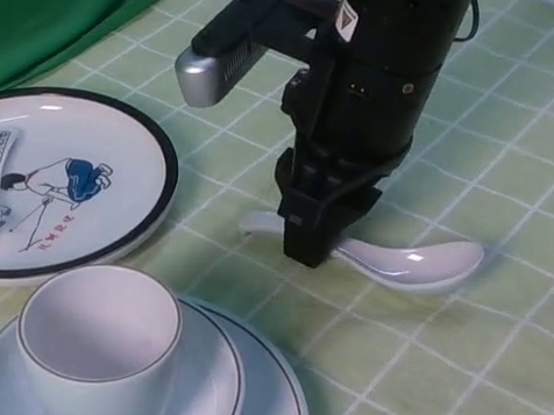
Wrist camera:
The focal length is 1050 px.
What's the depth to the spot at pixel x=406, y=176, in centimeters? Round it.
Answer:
69 centimeters
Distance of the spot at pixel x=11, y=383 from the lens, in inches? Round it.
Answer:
19 inches
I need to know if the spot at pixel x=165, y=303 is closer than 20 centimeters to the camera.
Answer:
no
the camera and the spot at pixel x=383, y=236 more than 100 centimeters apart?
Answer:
no
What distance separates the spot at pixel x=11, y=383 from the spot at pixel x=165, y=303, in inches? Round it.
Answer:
4 inches
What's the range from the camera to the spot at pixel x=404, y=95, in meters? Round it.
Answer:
0.51 meters
